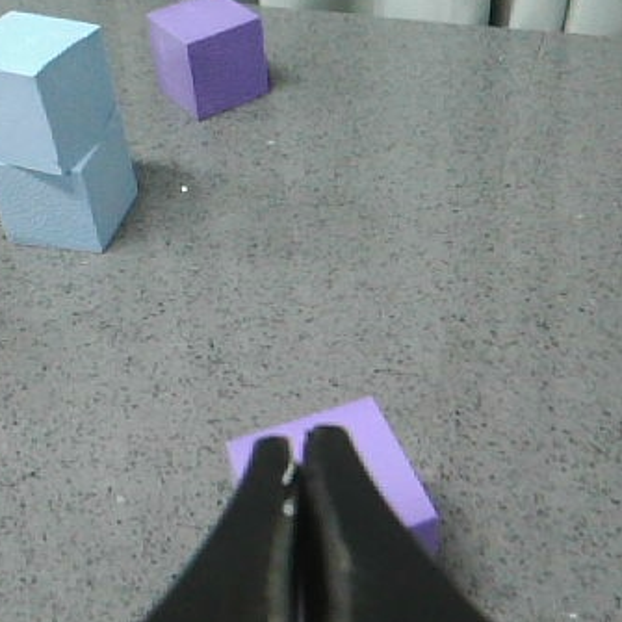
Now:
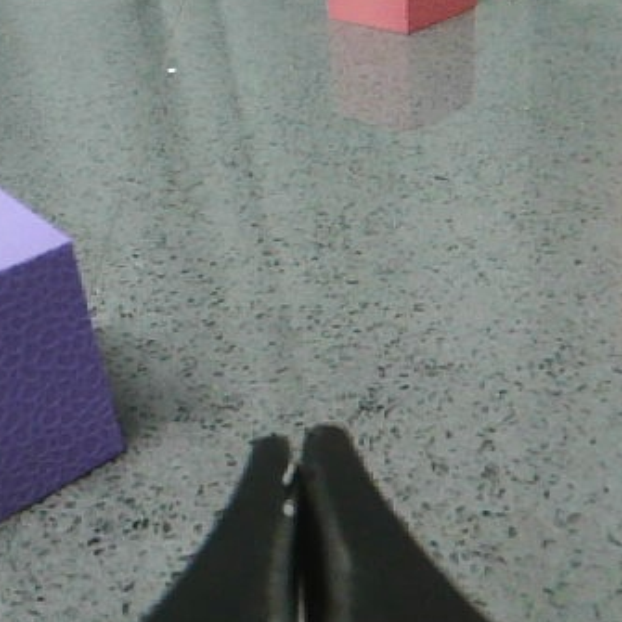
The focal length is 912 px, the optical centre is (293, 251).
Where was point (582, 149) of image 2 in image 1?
out of view
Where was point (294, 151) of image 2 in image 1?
[597, 325]
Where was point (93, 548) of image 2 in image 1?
out of view
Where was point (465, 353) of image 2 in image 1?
out of view
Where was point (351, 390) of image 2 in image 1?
[593, 613]
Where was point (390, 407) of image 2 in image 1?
out of view
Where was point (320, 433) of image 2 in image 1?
on the gripper
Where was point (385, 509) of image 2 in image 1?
on the gripper
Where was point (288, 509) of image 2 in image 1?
on the gripper
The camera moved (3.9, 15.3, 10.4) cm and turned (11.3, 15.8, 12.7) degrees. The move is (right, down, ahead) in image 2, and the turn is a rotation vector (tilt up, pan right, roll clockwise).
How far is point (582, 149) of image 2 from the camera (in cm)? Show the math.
Same point in image 1: out of view, so can't triangulate
Depth ≈ 35.5 cm
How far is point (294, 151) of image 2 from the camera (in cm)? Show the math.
Same point in image 1: (597, 325)
Lens distortion: small
With the camera's turn undone = (597, 325) rotated by (-11.3, -15.8, -12.7) degrees = (369, 461)
Disparity in y = 461 - 151 = 310 px
Pixels from centre = 461 - 251 = 210 px
Depth = (focal length × move down - pixels from centre × move ahead) / disparity = (912 × 15.3 - 210 × 10.4) / 310 = (13953.6 - 2184) / 310 = 11769.6 / 310 = 38.0 cm
